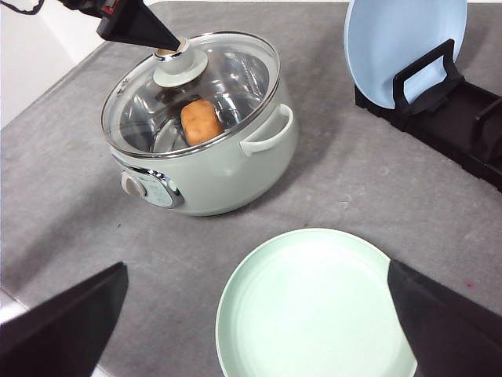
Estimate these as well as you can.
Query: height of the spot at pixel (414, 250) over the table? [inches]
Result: 0.0 inches
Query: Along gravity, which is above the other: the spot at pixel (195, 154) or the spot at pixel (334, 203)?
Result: the spot at pixel (195, 154)
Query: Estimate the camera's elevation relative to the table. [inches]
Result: 15.1 inches
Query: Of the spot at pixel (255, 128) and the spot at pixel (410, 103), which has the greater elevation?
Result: the spot at pixel (255, 128)
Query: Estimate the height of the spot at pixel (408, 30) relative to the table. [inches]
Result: 3.5 inches
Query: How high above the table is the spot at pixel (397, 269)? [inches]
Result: 11.1 inches
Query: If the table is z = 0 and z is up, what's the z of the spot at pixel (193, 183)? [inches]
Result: 3.7 inches
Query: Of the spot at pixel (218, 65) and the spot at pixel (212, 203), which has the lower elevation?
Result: the spot at pixel (212, 203)
